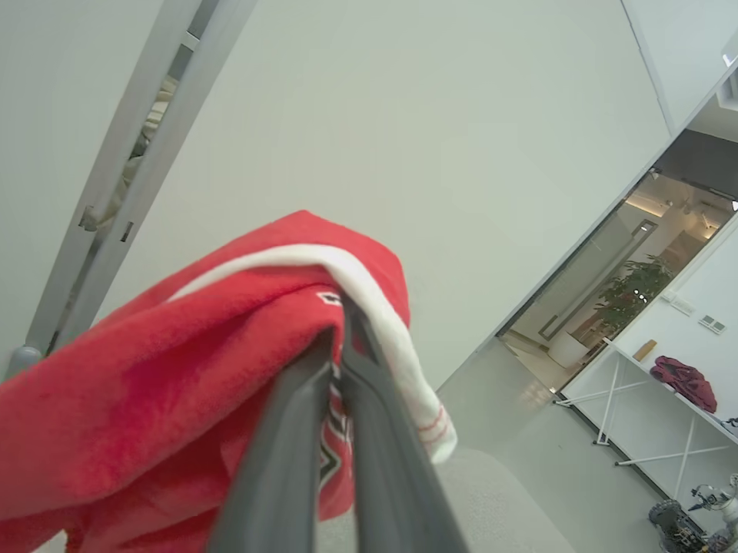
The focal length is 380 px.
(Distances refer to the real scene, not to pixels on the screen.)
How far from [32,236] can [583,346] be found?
4997mm

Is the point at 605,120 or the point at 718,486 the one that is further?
the point at 718,486

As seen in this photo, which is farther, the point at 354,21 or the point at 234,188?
the point at 234,188

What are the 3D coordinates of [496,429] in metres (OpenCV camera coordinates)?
(0.782, 0.947, 2.441)

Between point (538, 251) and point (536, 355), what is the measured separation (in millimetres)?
4123

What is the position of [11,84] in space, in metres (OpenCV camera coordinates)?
(-0.409, -0.222, 0.370)

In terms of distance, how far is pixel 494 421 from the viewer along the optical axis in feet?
8.255

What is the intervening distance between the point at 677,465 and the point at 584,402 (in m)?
0.785

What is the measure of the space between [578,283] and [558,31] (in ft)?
14.600

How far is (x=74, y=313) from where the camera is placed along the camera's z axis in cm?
55.3

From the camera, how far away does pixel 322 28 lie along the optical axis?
498 millimetres

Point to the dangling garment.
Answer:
(136,415)

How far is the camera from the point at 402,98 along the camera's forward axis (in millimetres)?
614

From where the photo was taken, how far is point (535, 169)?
0.855 meters

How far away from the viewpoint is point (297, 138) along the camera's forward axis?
1.877 feet

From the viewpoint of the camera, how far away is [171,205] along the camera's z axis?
0.538 meters

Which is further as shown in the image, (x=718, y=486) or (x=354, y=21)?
(x=718, y=486)

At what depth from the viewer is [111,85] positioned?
16.63 inches
